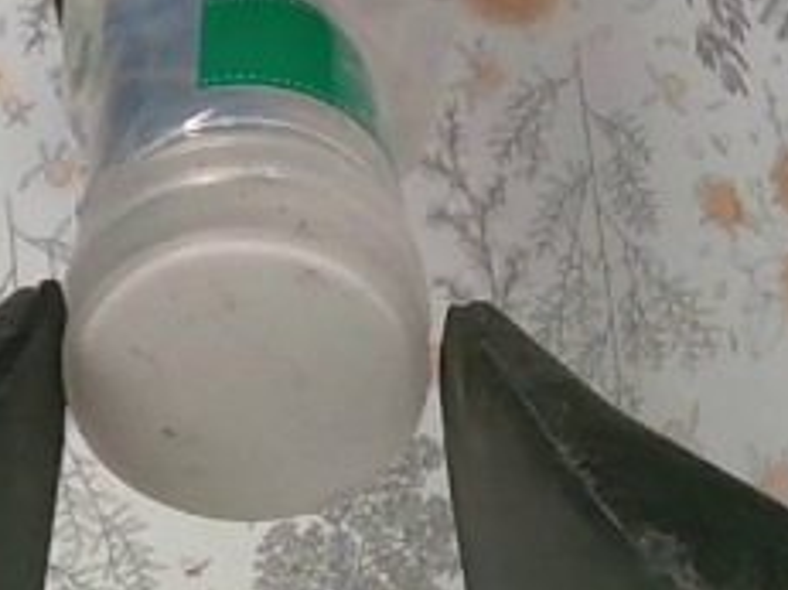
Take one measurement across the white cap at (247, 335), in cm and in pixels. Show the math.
Physical span ≈ 4.6 cm
Opposite edges: (247, 131), (247, 520)
Span in pixels = 520 - 131 = 389 px
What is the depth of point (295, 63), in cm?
17.1
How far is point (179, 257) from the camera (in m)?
0.141
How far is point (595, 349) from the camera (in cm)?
47.6
